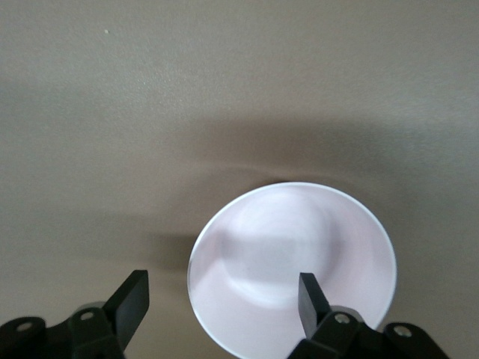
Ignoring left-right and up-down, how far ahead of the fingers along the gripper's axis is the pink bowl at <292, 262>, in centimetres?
3.9 cm
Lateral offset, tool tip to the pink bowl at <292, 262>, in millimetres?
right 46 mm
